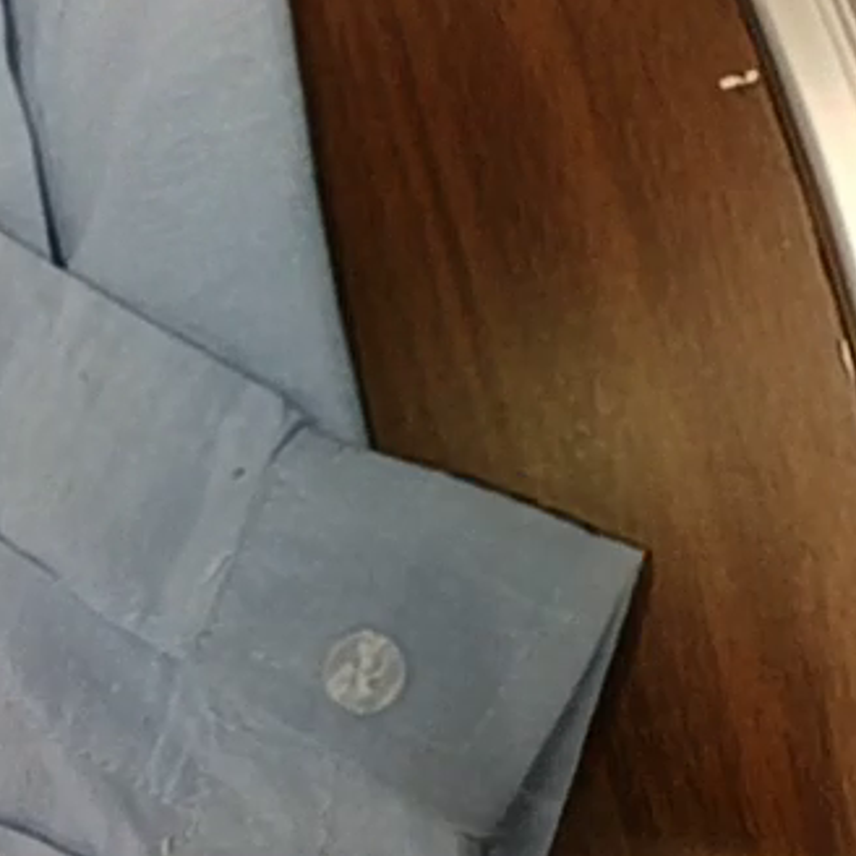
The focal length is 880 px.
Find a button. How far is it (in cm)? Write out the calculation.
Pixel: (364, 664)
Edge pixels: (337, 643), (394, 701)
Apparent span = sqrt((394 - 337)^2 + (701 - 643)^2) = 81 px
Physical span ≈ 1.3 cm
Distance = focal length * physical span / apparent span = 880 * 1.3 / 81 = 14.1 cm
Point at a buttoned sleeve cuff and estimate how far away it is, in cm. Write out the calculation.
Pixel: (408, 619)
Edge pixels: (354, 762), (469, 485)
Apparent span = sqrt((469 - 354)^2 + (762 - 485)^2) = 300 px
Physical span ≈ 4.7 cm
Distance = focal length * physical span / apparent span = 880 * 4.7 / 300 = 13.8 cm
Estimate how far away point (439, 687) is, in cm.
12.8
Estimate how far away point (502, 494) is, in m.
0.136
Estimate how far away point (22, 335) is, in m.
0.153
